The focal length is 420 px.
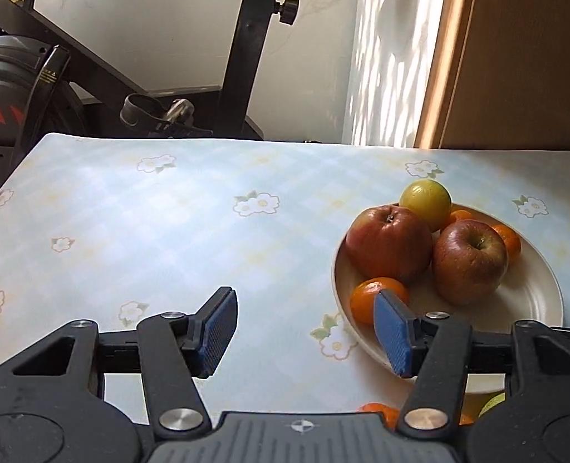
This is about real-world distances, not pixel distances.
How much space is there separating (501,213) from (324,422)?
41.0 centimetres

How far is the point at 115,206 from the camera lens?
39.5 cm

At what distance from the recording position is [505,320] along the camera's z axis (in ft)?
0.980

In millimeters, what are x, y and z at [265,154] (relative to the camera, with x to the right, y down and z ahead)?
(-23, -87, 470)

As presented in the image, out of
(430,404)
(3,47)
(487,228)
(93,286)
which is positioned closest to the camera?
(430,404)

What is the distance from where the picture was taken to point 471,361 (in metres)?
0.095

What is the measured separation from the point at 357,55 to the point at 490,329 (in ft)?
2.835

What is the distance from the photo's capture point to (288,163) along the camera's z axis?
0.458 meters

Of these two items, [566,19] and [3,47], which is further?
[3,47]

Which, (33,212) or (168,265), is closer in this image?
(168,265)

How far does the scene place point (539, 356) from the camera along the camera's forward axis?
8.3 centimetres

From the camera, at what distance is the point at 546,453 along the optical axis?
0.154 ft

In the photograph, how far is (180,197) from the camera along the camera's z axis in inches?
16.08

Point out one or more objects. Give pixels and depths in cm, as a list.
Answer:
- bench (145,211): 39.2 cm
- yellow fruit (427,201): 33.0 cm

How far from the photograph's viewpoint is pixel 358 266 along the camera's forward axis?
0.316 m

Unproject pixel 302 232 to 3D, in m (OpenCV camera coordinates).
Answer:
(0.016, 0.001, 0.377)

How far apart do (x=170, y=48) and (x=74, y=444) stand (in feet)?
3.581

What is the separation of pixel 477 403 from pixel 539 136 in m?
0.458
